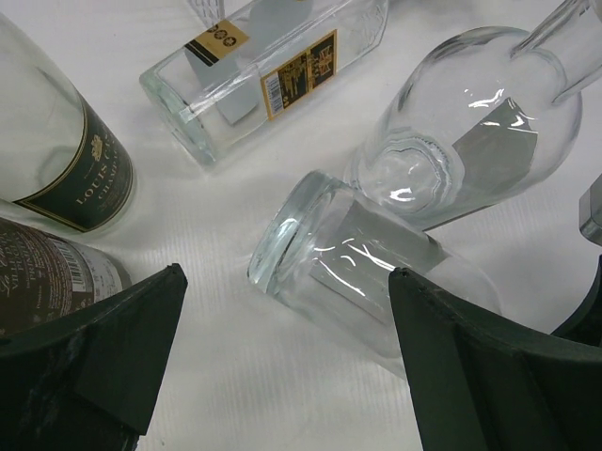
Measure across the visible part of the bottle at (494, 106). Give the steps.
Physical size ≈ 9.1 cm
Edges: (426, 57), (565, 157)
Size in pixels = √((565 − 426)² + (157 − 57)²) = 171 px
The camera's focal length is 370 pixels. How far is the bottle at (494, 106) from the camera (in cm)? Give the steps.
Depth = focal length × physical size / size in pixels = 370 × 9.1 / 171 = 19.7 cm
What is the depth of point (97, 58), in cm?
30.7
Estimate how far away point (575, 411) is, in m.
0.054
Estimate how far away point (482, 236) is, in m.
0.325
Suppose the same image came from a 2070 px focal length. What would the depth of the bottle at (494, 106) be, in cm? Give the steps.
Depth = focal length × physical size / size in pixels = 2070 × 9.1 / 171 = 110.2 cm
